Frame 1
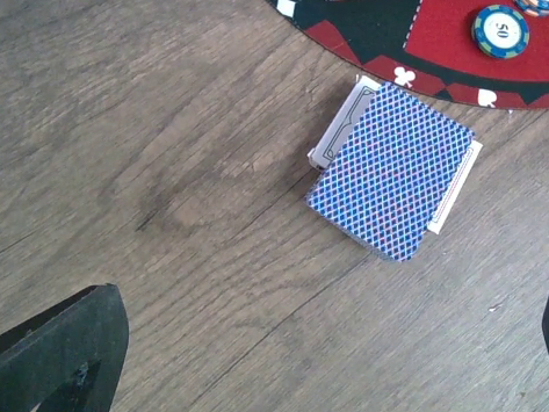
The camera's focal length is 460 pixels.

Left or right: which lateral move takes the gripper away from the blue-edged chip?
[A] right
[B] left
[B]
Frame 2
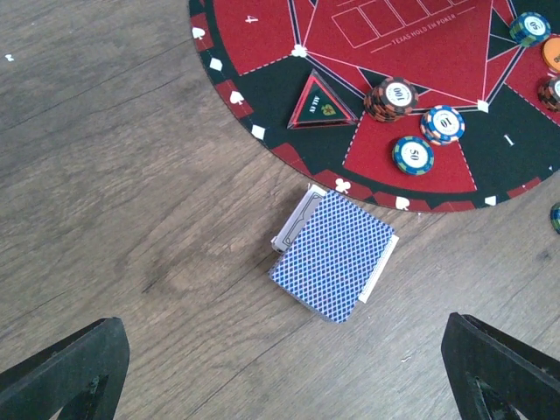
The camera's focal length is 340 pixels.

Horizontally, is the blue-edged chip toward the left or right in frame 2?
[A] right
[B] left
[A]
